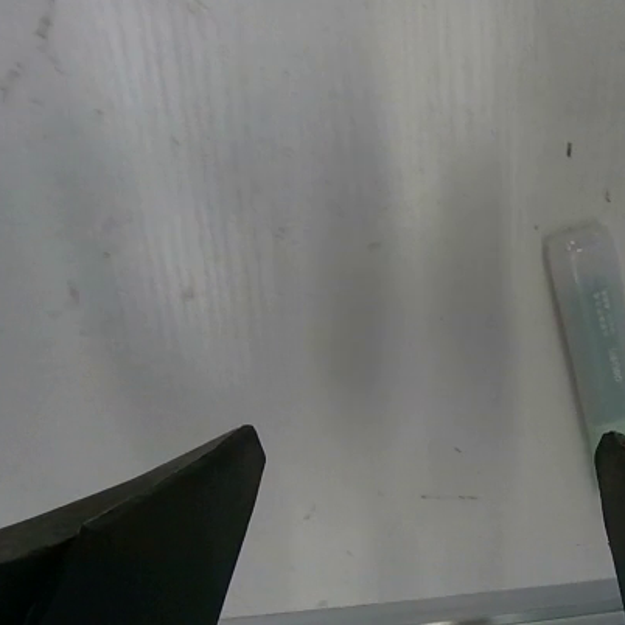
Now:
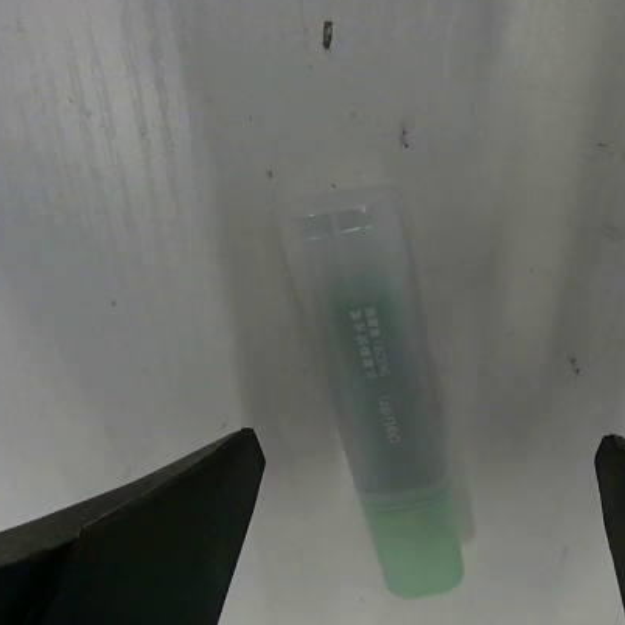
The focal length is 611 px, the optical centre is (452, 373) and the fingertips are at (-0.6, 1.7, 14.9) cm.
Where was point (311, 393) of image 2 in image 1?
[557, 362]
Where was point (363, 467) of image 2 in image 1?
[597, 404]
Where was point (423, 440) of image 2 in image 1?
out of view
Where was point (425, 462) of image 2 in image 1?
out of view
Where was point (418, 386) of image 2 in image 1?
out of view
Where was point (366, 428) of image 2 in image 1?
[599, 375]
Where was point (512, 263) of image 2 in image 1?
out of view
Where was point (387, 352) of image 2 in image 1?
[613, 318]
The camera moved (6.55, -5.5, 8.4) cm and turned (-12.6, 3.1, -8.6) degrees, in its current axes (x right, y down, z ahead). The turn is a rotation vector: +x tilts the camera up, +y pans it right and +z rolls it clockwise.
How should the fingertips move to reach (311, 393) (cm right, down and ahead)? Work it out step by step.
In image 1: (557, 362)
Lens distortion: small
Without the rotation = (557, 362) rotated by (12.6, -3.1, 8.6) degrees = (536, 240)
Parallax in x = 536 − 311 = 225 px
Pixels from centre = 536 − 452 = 84 px
Depth = (focal length × move right − pixels from centre × move ahead) ÷ parallax = (611 × 6.55 − 84 × 8.4) ÷ 225 = (4002.05 − 705.6) ÷ 225 = 3296.45 ÷ 225 = 14.7 cm
Right of the camera = (x − centre x) × depth ÷ focal length = (311 − 452) × 14.7 ÷ 611 = -3.4 cm
Down from the camera = (y − centre y) × depth ÷ focal length = (393 − 373) × 14.7 ÷ 611 = 0.5 cm
Offset = (right, down, depth) − fingertips = (-3.4, 0.5, 14.7) − (-0.6, 1.7, 14.9) = (-2.8, -1.2, -0.2) cm
Between the fingers? maybe
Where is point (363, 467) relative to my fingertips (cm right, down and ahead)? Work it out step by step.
In image 1: (597, 404)
Lens distortion: small
Without the rotation = (597, 404) rotated by (12.6, -3.1, 8.6) degrees = (568, 289)
Parallax in x = 568 − 363 = 205 px
Pixels from centre = 568 − 452 = 116 px
Depth = (focal length × move right − pixels from centre × move ahead) ÷ parallax = (611 × 6.55 − 116 × 8.4) ÷ 205 = (4002.05 − 974.4) ÷ 205 = 3027.65 ÷ 205 = 14.8 cm
Right of the camera = (x − centre x) × depth ÷ focal length = (363 − 452) × 14.8 ÷ 611 = -2.2 cm
Down from the camera = (y − centre y) × depth ÷ focal length = (467 − 373) × 14.8 ÷ 611 = 2.3 cm
Offset = (right, down, depth) − fingertips = (-2.2, 2.3, 14.8) − (-0.6, 1.7, 14.9) = (-1.6, 0.6, -0.1) cm
Between the fingers? yes
